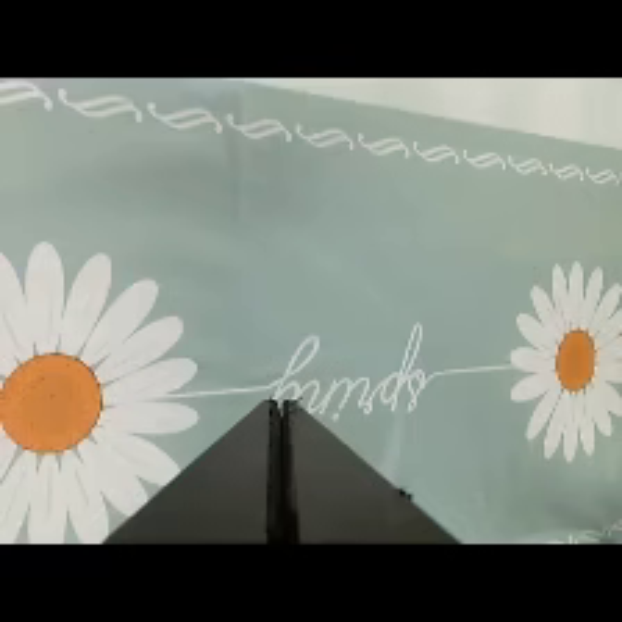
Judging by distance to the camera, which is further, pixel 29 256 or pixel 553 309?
pixel 553 309

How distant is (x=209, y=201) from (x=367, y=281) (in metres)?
0.091

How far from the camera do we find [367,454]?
33.3 centimetres

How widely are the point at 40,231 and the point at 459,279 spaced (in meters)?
0.215

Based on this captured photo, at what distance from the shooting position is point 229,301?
29.0 centimetres

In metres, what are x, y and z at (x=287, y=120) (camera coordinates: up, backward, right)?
(0.091, -0.300, -0.001)

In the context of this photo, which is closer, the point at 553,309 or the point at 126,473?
the point at 126,473

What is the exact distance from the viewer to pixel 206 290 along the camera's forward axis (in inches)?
11.21

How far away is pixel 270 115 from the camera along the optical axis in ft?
0.971

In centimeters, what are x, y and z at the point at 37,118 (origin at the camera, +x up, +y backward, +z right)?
(7.6, -24.7, -9.3)

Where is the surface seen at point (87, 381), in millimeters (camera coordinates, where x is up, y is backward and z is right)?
(-23, -261, -79)

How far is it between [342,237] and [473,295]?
0.302 feet

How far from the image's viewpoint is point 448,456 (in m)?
0.362

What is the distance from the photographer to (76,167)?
25.5 centimetres

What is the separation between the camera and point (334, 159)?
1.032 ft

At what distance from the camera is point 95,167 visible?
0.847 feet

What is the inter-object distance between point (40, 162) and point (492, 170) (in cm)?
23.9

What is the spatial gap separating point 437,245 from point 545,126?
110 mm

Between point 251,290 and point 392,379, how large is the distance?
0.093m

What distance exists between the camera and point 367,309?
0.329m

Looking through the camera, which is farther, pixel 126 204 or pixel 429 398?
pixel 429 398
